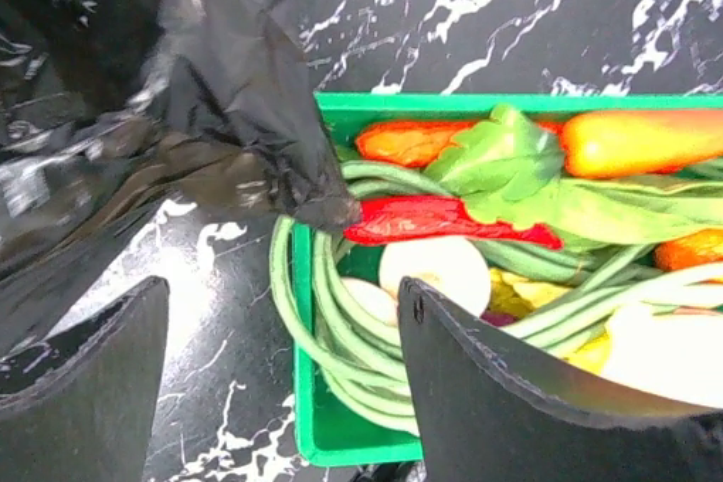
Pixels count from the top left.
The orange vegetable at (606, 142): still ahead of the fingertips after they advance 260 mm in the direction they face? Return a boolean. False
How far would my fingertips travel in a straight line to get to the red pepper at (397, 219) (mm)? 237 mm.
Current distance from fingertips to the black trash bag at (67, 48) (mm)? 218 mm.
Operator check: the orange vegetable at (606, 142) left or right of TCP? Right.
